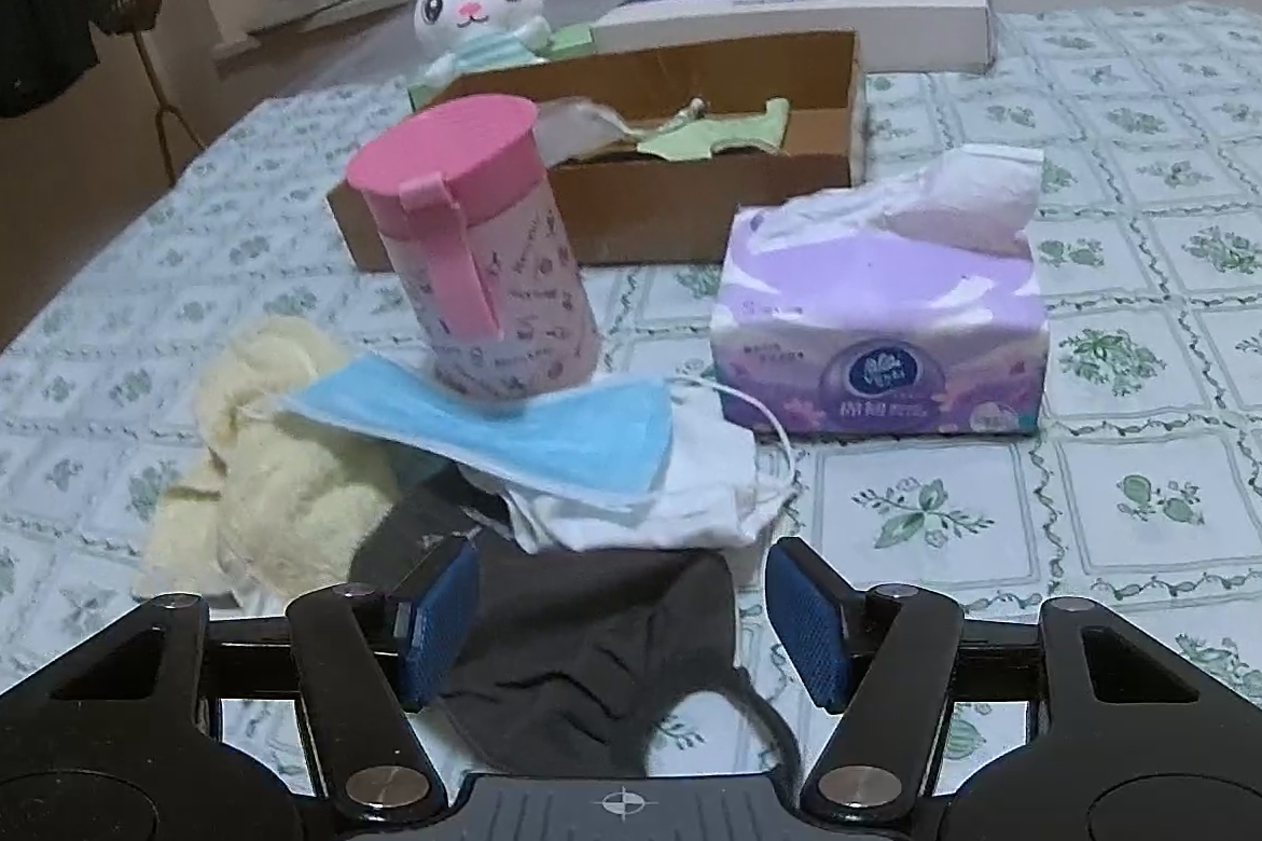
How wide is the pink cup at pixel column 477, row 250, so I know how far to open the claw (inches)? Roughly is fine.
3

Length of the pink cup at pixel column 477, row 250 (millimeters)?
151

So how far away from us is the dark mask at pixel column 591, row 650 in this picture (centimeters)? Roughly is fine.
25

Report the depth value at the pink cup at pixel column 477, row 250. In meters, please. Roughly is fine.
0.34

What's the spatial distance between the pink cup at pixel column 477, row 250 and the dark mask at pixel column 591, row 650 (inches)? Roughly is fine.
7

